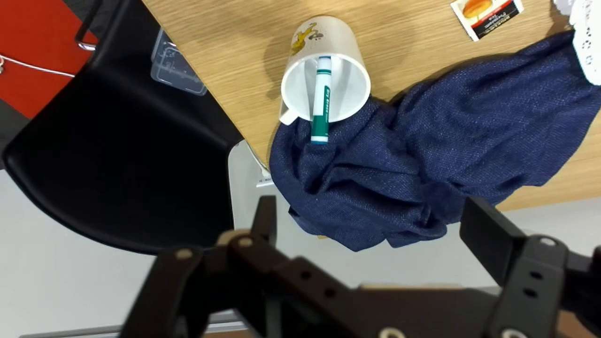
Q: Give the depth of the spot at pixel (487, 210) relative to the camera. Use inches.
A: About 5.5 in
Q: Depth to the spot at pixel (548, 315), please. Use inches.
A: About 3.0 in
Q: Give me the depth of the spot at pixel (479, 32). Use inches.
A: About 16.0 in
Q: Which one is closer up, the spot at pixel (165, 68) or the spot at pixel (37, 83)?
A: The spot at pixel (165, 68)
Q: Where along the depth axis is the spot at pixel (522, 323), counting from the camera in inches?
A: About 2.8 in
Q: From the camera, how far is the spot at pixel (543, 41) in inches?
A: About 16.4 in
